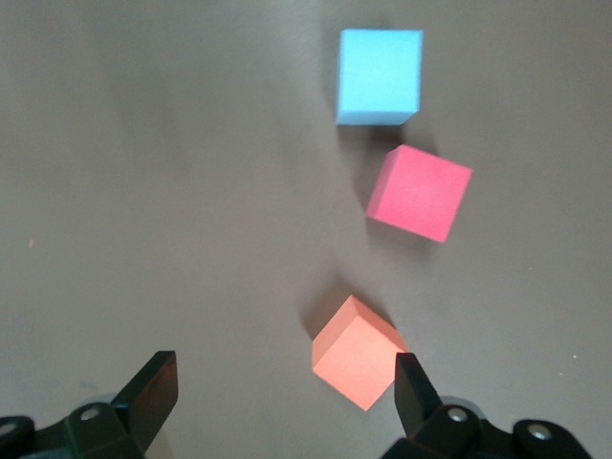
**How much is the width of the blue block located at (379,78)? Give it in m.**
0.061 m

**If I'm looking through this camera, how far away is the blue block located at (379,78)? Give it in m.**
0.282 m

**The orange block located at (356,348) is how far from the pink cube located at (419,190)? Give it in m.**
0.137 m

